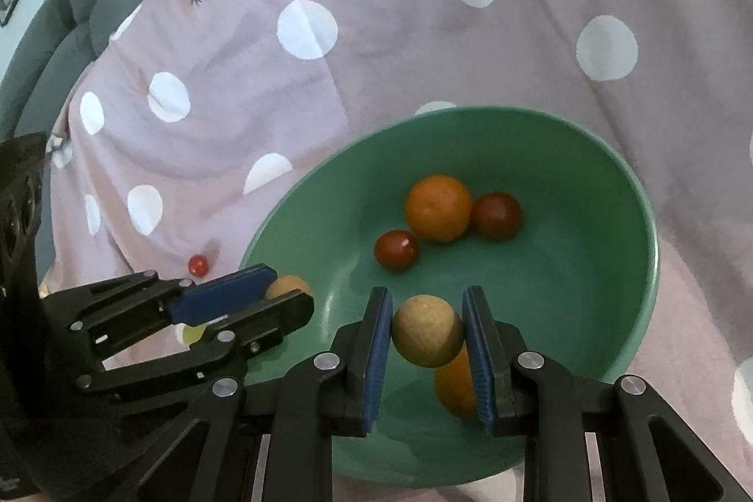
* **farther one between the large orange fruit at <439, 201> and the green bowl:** the large orange fruit
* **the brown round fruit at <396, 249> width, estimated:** 3.1 cm
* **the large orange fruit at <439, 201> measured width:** 4.2 cm
